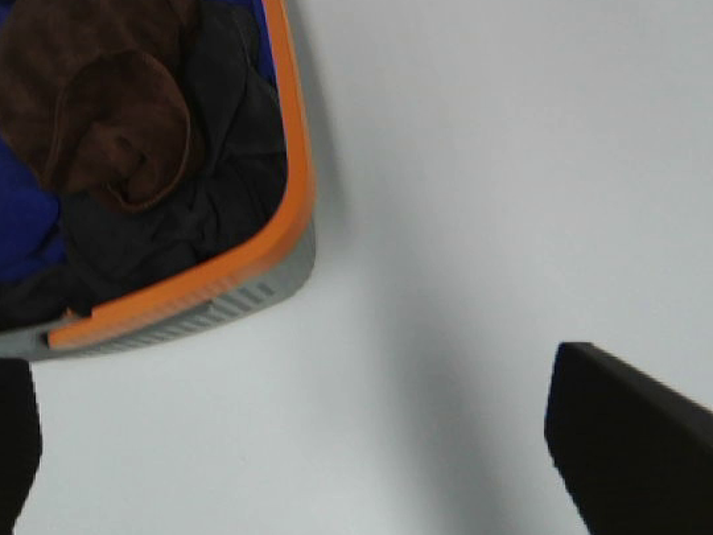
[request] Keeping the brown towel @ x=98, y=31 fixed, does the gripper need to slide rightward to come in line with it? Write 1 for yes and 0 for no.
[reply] 0
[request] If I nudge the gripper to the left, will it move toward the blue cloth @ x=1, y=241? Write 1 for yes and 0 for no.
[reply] 1
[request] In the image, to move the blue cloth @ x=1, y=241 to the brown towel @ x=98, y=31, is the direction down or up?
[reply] up
